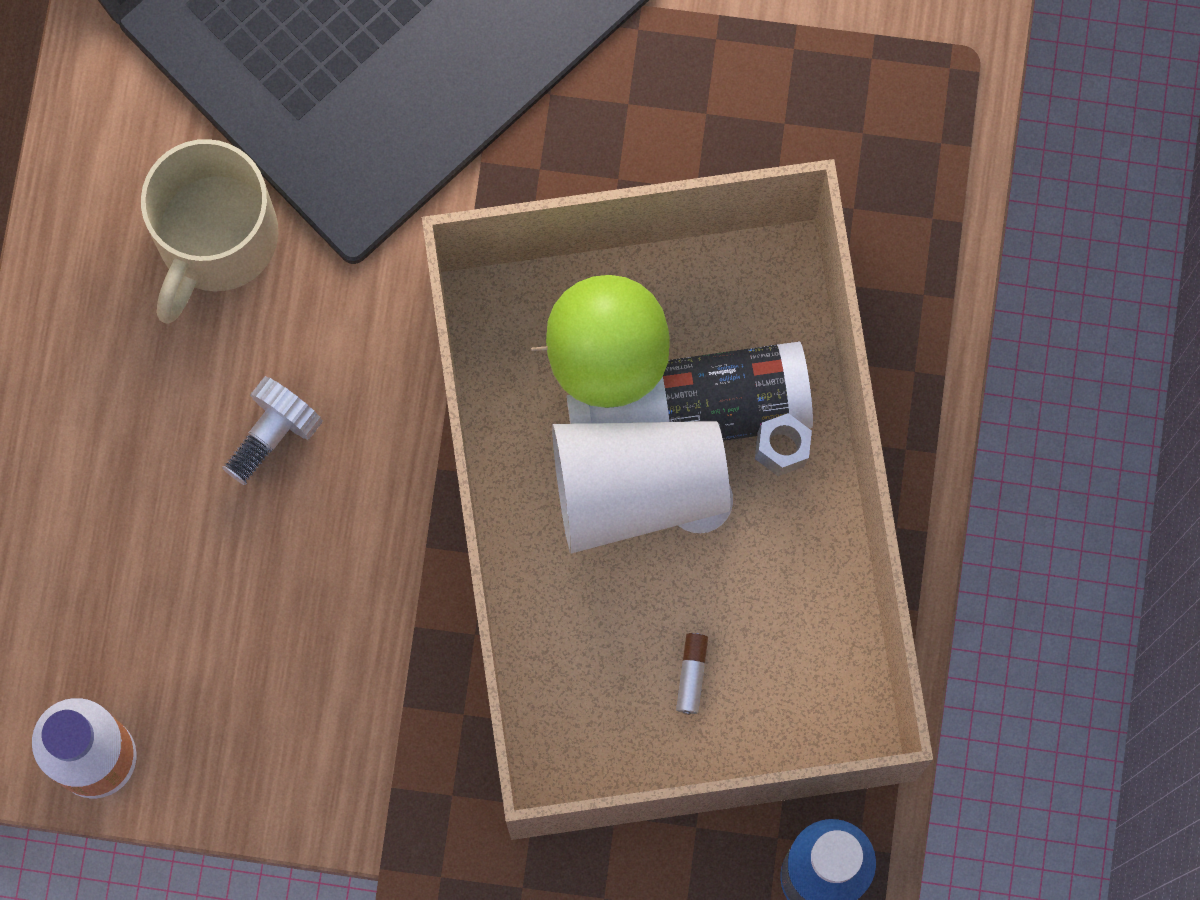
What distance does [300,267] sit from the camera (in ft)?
7.451

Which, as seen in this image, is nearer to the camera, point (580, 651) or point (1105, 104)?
point (580, 651)

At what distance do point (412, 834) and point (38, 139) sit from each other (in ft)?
1.722

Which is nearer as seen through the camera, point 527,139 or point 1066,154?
point 527,139

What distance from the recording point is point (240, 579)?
7.314 feet

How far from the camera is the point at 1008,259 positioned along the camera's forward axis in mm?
3146

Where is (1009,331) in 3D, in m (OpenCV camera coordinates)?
(0.371, -0.107, 3.133)

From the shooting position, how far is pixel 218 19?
2.292 m

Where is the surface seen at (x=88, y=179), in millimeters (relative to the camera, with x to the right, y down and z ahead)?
(-338, -179, 2284)

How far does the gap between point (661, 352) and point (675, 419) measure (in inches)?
2.46

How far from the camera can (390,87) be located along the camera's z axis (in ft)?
7.491

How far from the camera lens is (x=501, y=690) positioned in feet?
7.246

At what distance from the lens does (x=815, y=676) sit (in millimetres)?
2210

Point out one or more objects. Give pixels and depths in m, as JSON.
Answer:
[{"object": "battery", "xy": [692, 673], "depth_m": 2.196}, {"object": "mug", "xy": [207, 220], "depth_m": 2.274}]

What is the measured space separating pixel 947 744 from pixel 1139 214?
1.705ft

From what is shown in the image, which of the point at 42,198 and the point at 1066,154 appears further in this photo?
the point at 1066,154

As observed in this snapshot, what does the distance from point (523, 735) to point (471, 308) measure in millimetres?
283

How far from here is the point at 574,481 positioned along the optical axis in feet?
6.951
